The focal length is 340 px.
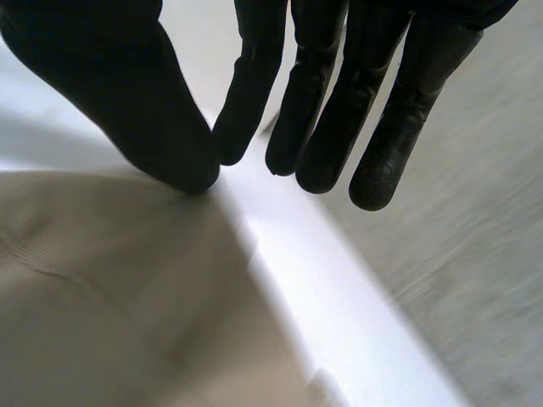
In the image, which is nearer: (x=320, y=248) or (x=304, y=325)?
(x=304, y=325)

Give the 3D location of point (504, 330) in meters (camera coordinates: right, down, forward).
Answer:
(0.381, 0.210, 0.535)

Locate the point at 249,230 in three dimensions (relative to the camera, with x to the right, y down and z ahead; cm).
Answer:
(-2.9, 4.6, 52.7)

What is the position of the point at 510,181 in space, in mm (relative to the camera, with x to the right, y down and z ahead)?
(411, -32, 562)

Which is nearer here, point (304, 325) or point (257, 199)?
point (304, 325)

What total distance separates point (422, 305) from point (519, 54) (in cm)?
48.1

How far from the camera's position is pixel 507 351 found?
528mm

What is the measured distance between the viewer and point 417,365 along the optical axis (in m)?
0.540

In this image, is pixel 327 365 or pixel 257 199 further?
pixel 257 199

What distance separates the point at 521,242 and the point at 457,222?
99 millimetres

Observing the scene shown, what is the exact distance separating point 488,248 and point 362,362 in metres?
0.304

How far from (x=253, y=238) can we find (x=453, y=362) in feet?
1.365

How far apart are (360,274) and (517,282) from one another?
0.255m

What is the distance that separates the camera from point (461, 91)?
0.636m

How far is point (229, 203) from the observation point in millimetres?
538

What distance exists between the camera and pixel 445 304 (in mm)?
599

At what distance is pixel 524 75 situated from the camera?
0.572 metres

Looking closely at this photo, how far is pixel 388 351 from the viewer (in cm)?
51.8

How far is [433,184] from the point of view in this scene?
0.644m

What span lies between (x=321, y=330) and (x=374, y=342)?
0.115 m

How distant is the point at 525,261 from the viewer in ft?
1.743
